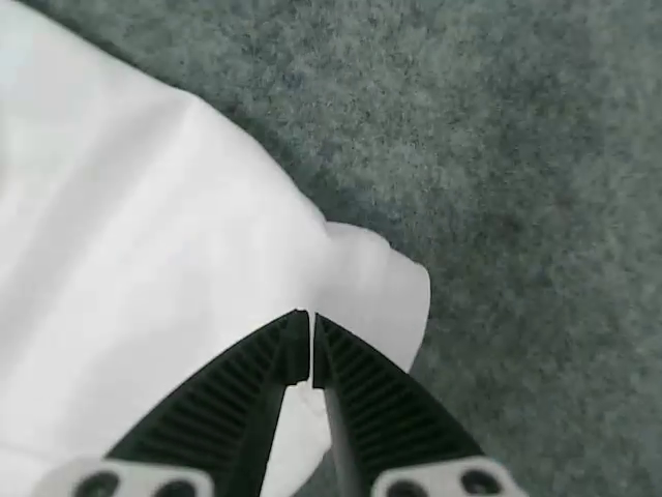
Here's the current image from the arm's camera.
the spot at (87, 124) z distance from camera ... 15 cm.
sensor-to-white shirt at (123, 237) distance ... 16 cm.
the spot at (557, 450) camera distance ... 21 cm.
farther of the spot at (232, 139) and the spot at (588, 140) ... The spot at (588, 140).
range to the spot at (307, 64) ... 17 cm.
